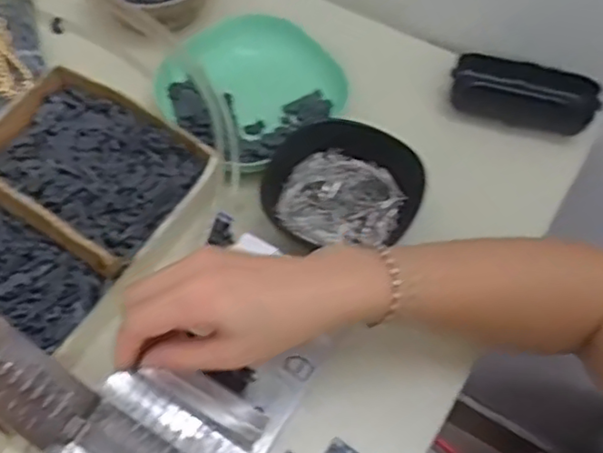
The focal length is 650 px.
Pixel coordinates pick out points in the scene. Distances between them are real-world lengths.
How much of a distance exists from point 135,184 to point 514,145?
293 millimetres

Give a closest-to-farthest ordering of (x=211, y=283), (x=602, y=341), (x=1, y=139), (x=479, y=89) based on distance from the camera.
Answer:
(x=211, y=283)
(x=602, y=341)
(x=1, y=139)
(x=479, y=89)

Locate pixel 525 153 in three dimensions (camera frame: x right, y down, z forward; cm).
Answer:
(16.8, -5.4, 53.3)

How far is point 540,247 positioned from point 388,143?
136 mm

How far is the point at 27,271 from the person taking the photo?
1.411 feet

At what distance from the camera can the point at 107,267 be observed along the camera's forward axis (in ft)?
1.347

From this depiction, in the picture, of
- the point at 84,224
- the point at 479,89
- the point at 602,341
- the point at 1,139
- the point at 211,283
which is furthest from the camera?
the point at 479,89

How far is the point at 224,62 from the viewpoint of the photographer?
0.569m

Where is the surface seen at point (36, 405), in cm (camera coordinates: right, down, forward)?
(-16.3, 11.0, 37.5)

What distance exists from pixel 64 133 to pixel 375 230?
25.0 cm

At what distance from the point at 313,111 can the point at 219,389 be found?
9.84 inches

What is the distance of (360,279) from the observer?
1.186 feet

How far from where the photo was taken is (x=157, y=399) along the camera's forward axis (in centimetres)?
41.2

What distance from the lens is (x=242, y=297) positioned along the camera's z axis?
33.5 centimetres

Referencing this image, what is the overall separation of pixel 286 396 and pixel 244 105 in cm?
27.1

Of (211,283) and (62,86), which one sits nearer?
(211,283)

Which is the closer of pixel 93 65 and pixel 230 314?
pixel 230 314

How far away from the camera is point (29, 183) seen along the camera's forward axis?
0.465 m

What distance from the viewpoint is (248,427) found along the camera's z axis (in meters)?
0.393

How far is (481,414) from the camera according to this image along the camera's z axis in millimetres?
1080

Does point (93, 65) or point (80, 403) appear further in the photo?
point (93, 65)

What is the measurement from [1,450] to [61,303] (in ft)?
0.344

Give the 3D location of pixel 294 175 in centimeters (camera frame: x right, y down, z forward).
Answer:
(-0.7, -3.8, 49.3)
